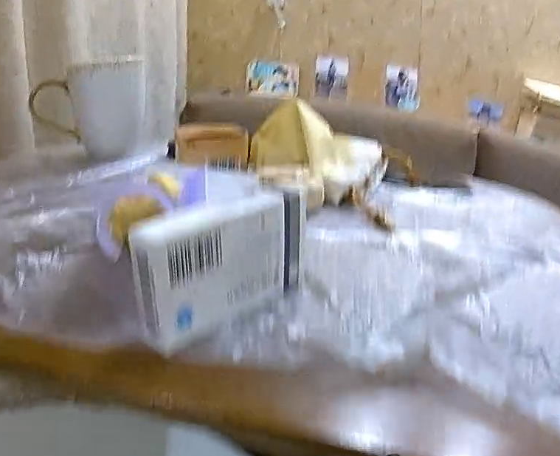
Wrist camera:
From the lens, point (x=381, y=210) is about 13.7 inches away.
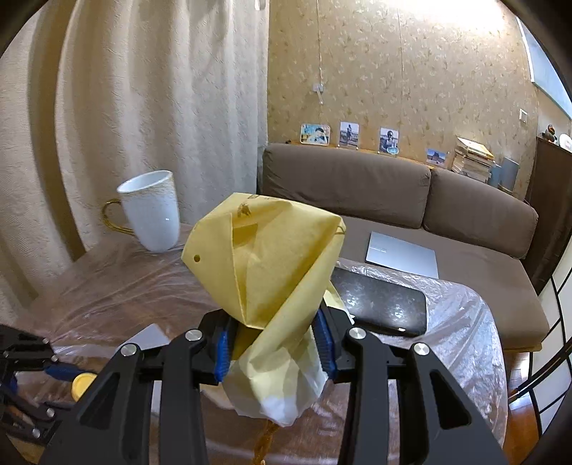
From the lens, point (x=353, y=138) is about 45.7 inches away.
